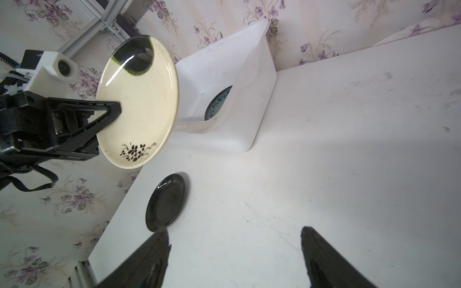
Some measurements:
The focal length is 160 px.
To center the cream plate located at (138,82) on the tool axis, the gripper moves 12.3 cm left and 5.8 cm up.
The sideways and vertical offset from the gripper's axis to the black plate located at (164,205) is 19.3 cm left and 26.8 cm down.
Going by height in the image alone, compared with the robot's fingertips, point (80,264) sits lower.
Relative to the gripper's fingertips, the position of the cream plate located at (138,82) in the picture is higher.
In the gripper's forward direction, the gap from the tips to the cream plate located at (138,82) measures 16.3 cm.
